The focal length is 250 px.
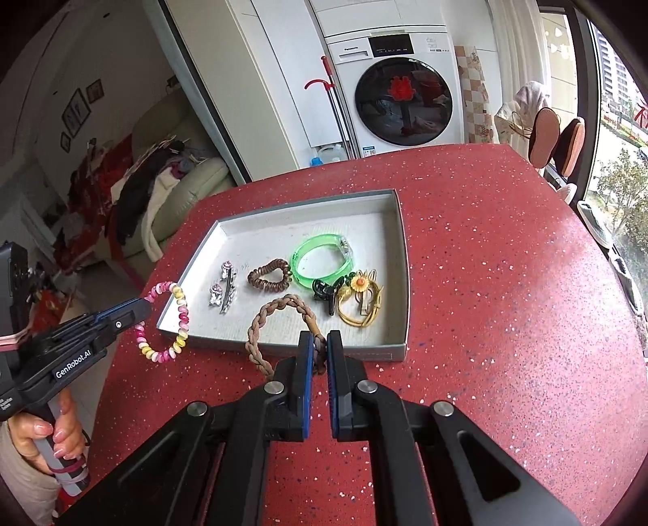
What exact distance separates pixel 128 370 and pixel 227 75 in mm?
1082

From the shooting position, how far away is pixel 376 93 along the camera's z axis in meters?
0.938

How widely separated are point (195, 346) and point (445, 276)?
298mm

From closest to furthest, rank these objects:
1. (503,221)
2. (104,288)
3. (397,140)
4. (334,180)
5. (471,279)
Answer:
1. (471,279)
2. (503,221)
3. (334,180)
4. (397,140)
5. (104,288)

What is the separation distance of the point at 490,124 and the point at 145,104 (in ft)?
8.656

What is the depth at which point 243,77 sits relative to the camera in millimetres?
743

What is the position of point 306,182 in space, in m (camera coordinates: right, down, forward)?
(-0.020, -0.180, 0.453)

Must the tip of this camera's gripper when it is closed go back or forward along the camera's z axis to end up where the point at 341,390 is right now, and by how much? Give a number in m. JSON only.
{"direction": "back", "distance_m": 0.056}

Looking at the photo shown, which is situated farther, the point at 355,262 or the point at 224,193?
the point at 224,193

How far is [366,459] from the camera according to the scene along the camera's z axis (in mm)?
151

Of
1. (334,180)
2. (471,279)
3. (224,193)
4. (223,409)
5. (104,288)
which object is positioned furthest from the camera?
(104,288)

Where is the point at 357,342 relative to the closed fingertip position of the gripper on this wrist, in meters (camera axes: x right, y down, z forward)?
(0.036, 0.023, 0.089)

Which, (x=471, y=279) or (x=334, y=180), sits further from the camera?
(x=334, y=180)

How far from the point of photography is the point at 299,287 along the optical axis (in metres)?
0.278

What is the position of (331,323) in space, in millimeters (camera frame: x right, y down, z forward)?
(14, 46, 239)

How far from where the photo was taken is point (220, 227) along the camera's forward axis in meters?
0.395

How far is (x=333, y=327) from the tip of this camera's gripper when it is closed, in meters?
0.108

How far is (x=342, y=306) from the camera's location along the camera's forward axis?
0.809 feet

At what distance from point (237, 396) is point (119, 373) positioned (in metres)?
0.257

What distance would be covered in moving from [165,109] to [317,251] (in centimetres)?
168.9

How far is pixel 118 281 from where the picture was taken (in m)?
1.764

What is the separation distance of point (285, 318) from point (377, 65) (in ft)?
3.966

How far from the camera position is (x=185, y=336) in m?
0.178

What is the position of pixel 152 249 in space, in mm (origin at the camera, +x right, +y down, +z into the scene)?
(-798, -131, 1012)

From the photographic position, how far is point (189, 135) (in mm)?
1166

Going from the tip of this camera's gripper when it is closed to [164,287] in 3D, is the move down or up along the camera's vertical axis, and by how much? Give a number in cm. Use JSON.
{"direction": "up", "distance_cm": 2.7}

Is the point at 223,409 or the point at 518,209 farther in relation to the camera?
the point at 518,209
